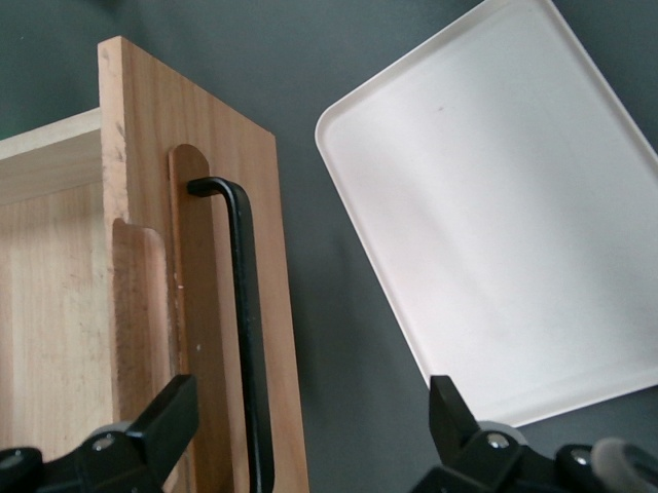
further back: the spot at (x=411, y=441) or the spot at (x=604, y=384) = The spot at (x=411, y=441)
handle in view = Yes
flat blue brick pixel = Not in view
